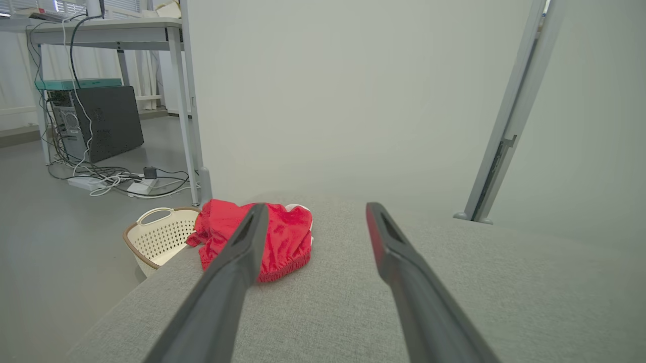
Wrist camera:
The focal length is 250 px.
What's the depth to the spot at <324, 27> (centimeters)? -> 71.5 cm
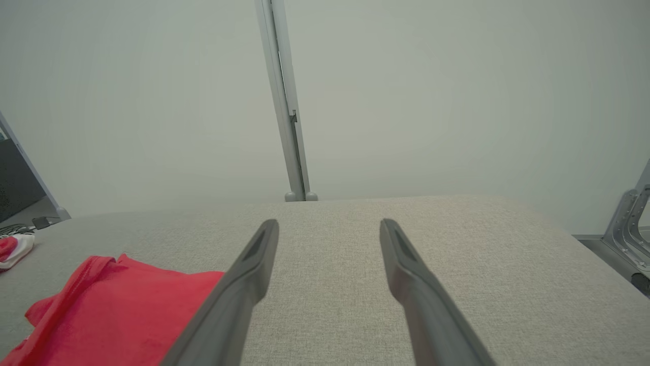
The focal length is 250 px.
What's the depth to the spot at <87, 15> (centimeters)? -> 66.9 cm
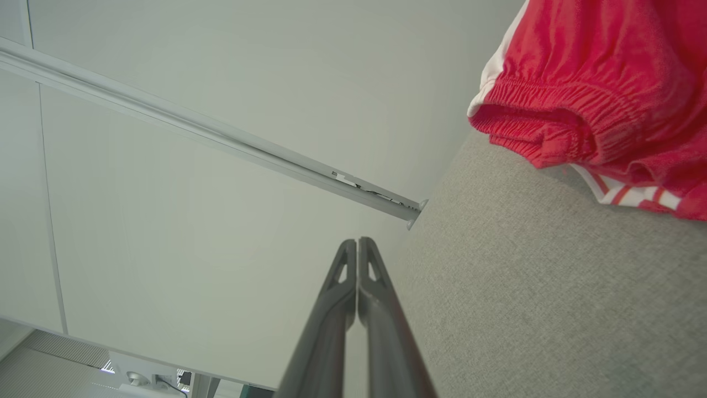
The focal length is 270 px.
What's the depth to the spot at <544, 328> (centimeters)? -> 17.2 cm
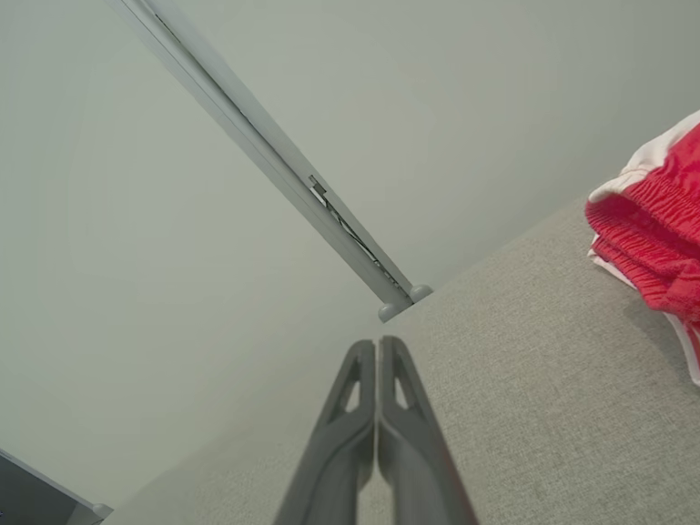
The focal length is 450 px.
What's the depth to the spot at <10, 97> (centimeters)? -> 73.7 cm
